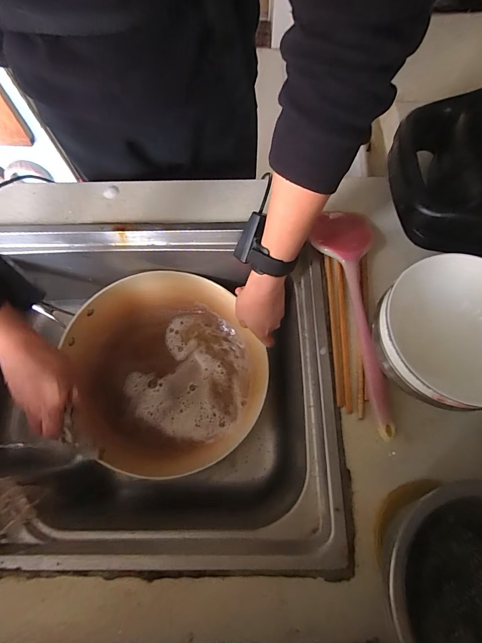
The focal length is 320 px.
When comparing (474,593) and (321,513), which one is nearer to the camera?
(474,593)

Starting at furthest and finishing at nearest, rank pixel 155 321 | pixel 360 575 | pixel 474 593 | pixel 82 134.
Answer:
pixel 155 321 > pixel 82 134 > pixel 360 575 > pixel 474 593

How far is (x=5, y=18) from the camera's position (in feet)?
1.21

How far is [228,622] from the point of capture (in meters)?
0.31

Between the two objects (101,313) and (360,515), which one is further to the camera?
(101,313)

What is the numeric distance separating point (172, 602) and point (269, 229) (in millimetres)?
413

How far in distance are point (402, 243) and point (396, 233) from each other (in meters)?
0.03

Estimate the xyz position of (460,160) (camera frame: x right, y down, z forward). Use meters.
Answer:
(0.265, -0.193, 0.391)

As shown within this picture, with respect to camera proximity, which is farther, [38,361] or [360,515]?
[38,361]

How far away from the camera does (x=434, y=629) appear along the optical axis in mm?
252

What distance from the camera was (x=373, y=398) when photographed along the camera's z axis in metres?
0.38

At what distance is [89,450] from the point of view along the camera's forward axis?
44.3cm

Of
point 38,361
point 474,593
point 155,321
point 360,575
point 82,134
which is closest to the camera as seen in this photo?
point 474,593

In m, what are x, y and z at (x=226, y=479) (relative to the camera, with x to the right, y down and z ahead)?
(-0.025, 0.265, 0.528)

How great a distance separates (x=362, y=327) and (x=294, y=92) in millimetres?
263

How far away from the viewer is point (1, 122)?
45.34 inches

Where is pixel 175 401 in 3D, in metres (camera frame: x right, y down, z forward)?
(-0.115, 0.140, 0.558)

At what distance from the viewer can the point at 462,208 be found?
37.0 cm

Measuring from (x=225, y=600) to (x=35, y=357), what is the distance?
0.33m

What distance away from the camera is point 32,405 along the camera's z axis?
15.68 inches

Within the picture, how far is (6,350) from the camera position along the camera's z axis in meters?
0.36

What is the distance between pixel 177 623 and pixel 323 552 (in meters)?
0.16

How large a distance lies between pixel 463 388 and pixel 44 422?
0.49 metres
